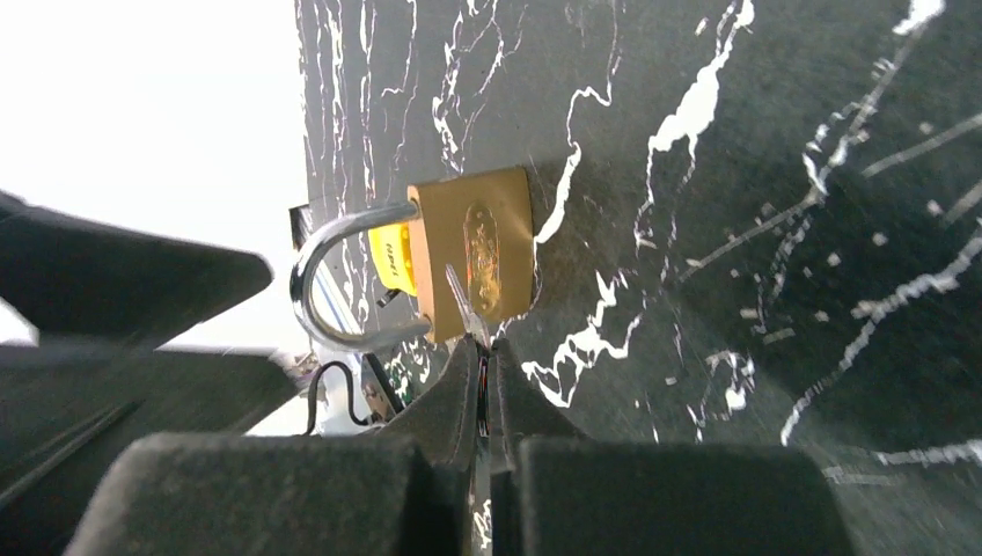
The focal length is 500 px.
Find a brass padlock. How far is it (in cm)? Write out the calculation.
Pixel: (464, 214)
Opposite edges: (290, 287), (532, 244)
Apparent span = √((532 − 290)² + (287 − 244)²) = 246 px
True span ≈ 9.9 cm
Depth = focal length × true span / apparent span = 500 × 9.9 / 246 = 20.1 cm
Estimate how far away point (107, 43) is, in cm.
39.8
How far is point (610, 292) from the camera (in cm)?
18.5
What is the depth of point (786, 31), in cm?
11.3
